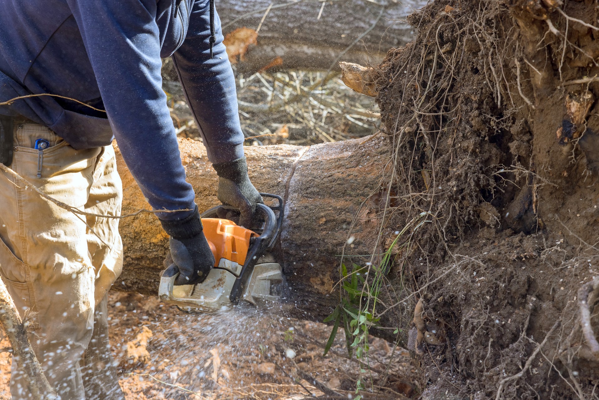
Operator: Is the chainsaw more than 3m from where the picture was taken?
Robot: nope
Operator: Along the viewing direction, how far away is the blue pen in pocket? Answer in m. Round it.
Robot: 1.2m
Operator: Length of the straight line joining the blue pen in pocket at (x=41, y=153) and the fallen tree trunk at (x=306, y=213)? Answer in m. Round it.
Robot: 0.7m
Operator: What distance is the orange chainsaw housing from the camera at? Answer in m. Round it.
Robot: 1.4m
